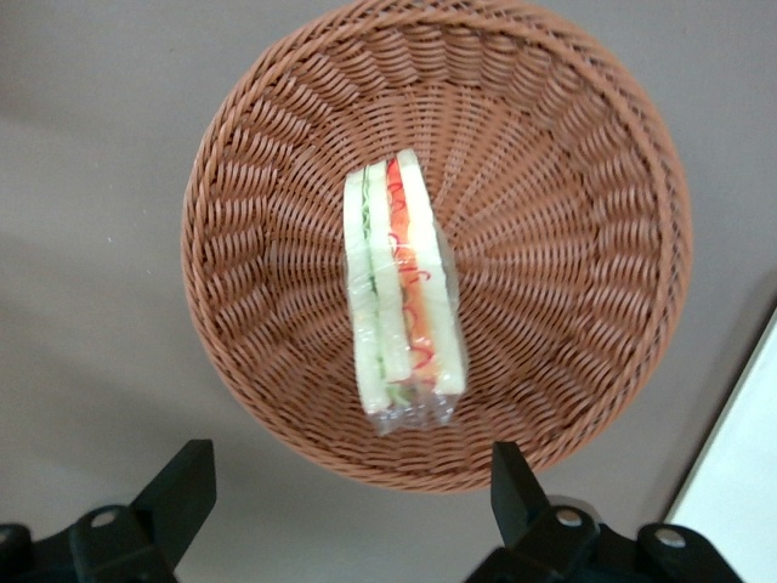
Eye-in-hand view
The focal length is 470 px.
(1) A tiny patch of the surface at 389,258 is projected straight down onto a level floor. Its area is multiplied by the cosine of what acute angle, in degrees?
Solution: 38
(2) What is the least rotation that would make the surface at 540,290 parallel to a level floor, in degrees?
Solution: 2
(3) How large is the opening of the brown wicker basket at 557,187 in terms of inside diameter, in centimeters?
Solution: 27.4
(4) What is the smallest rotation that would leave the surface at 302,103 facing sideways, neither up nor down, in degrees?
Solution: 28
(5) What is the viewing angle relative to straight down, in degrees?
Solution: 14
